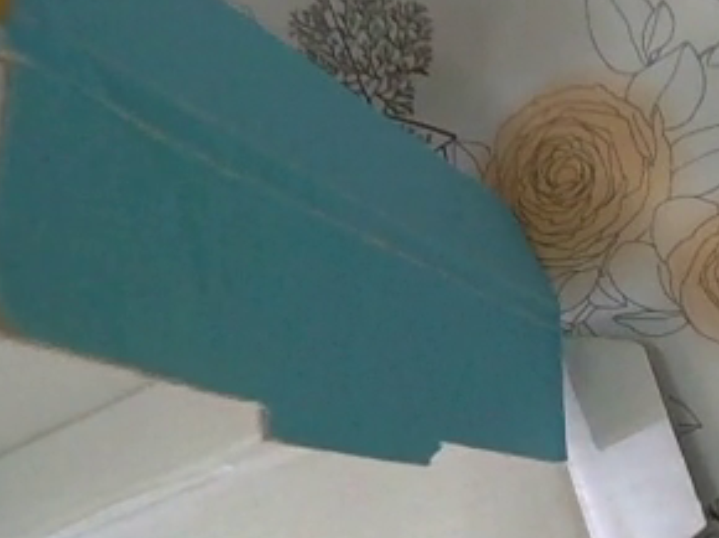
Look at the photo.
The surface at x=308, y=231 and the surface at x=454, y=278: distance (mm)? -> approx 38 millimetres
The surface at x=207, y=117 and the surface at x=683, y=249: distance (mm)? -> approx 106 millimetres
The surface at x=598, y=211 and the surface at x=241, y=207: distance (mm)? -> approx 100 millimetres
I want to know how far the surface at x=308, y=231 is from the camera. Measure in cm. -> About 11.9 centimetres.
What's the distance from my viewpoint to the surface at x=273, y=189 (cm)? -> Somewhere near 11.4 centimetres.
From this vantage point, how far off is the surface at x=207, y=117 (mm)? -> I'd say 106 millimetres.
